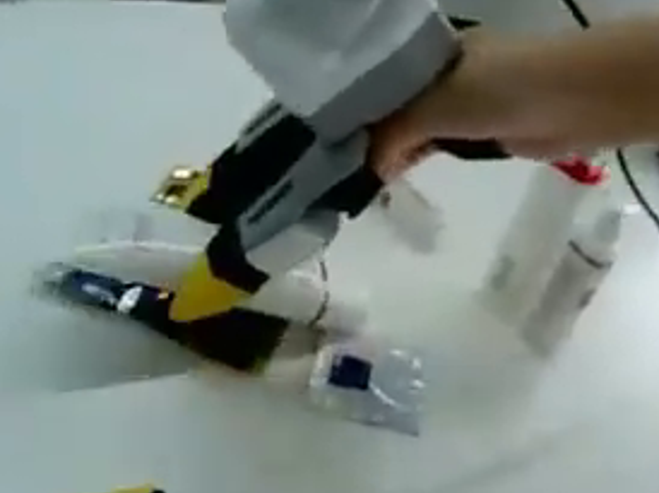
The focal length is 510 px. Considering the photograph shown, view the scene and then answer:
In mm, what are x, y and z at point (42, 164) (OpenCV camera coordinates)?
(-247, -71, 380)

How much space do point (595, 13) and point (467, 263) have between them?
8.645ft

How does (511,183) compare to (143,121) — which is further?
(511,183)

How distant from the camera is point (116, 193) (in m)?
0.372

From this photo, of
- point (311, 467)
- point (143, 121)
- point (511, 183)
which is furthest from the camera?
point (511, 183)

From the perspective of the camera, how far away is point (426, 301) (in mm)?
352

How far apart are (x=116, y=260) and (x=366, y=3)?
0.605 ft

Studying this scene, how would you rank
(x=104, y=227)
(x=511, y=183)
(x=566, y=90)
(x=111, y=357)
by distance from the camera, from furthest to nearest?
(x=511, y=183)
(x=104, y=227)
(x=111, y=357)
(x=566, y=90)

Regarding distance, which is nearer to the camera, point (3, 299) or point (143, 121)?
point (3, 299)

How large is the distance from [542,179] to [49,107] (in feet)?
1.566

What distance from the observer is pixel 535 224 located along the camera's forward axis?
1.053 feet

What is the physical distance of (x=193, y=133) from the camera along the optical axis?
0.483 m

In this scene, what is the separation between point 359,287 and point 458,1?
329.7 centimetres

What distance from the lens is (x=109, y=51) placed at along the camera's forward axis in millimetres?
634

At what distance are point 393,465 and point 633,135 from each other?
7.41 inches

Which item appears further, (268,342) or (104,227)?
(104,227)

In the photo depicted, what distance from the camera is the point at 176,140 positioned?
0.463 m

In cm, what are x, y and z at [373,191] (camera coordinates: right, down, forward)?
(1.7, -2.1, 19.7)

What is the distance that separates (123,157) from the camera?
418 millimetres

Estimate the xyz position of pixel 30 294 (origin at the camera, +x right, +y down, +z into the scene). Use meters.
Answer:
(-0.184, 0.025, 0.270)

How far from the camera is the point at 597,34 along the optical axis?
0.151 m

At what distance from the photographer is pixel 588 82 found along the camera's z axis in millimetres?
152

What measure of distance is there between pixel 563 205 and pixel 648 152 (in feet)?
2.938
